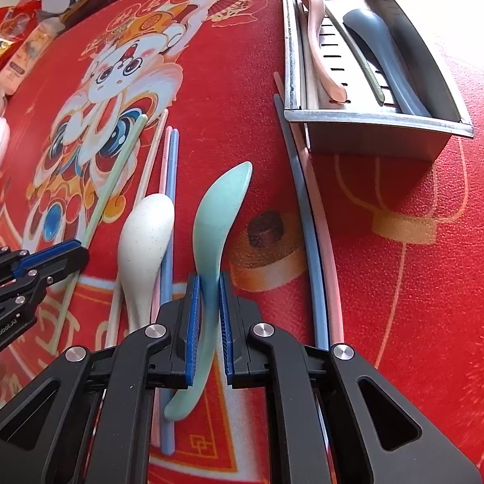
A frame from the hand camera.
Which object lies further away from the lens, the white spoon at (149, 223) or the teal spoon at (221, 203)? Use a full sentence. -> Of the pair the white spoon at (149, 223) and the teal spoon at (221, 203), the one farther out is the white spoon.
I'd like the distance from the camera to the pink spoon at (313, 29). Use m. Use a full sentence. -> The pink spoon at (313, 29) lies at roughly 0.134m from the camera.
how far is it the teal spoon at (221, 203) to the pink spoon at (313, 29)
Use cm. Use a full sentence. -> The real-world distance between the teal spoon at (221, 203) and the pink spoon at (313, 29) is approximately 14.9cm.
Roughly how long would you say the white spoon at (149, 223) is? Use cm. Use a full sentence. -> The span of the white spoon at (149, 223) along its longest direction is 7.5cm.
